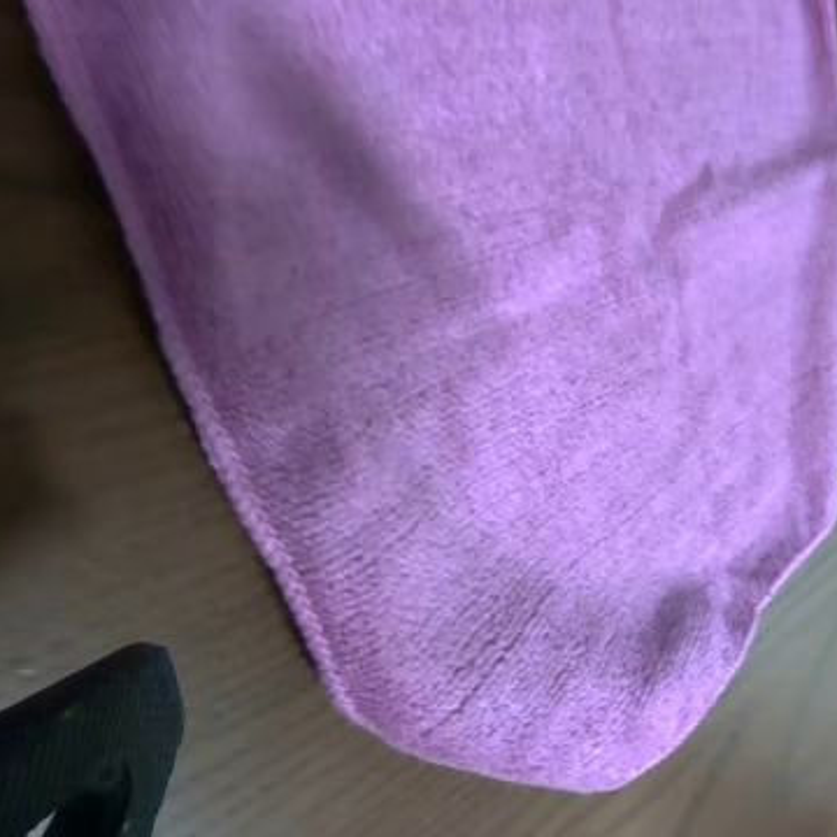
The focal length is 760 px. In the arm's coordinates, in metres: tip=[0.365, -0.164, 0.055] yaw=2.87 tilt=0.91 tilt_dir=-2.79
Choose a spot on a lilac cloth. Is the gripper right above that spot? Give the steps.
Lilac cloth: pixel (489, 205)
Where the gripper would land: (255, 604)
Gap right in the image ≈ 0.053 m
Gap up in the image ≈ 0.086 m
Image right, in the arm's axes = (cos(yaw), sin(yaw)) = (cos(2.87), sin(2.87)) = (-0.963, 0.268)
Image up, in the arm's axes = (-sin(yaw), cos(yaw)) = (-0.268, -0.963)
Move = gap right × image right + gap up × image up = 0.053 × (-0.963, 0.268) + 0.086 × (-0.268, -0.963) = (-0.074, -0.069) m
Goal = tip + move = (0.365, -0.164) + (-0.074, -0.069) = (0.291, -0.233) m
Length of the move = √((-0.074)² + (-0.069)²) = 0.101 m
Lined up (within 0.02 m)? 0.101 ≥ 0.02, so no
